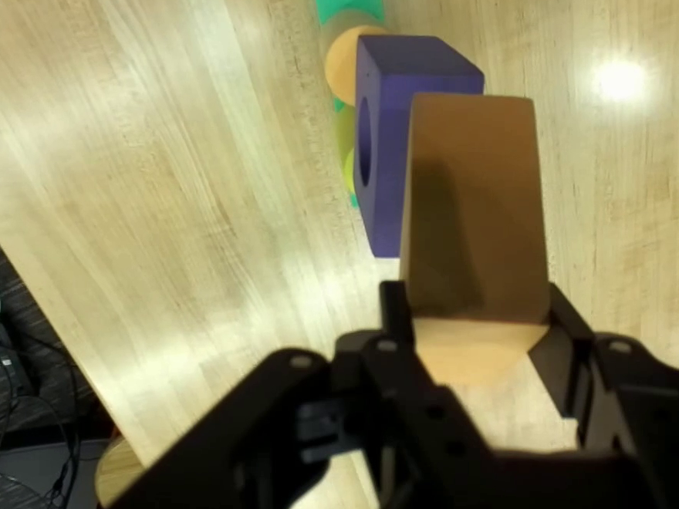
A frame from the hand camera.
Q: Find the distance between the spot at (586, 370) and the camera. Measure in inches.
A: It's about 5.0 inches away.
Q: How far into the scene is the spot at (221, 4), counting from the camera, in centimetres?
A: Estimated at 39.1 centimetres.
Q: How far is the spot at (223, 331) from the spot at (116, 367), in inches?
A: Looks like 4.2 inches.
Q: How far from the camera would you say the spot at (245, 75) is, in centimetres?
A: 41.2 centimetres.
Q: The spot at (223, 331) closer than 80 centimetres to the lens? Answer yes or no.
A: yes
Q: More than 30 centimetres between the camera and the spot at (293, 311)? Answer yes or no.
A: yes
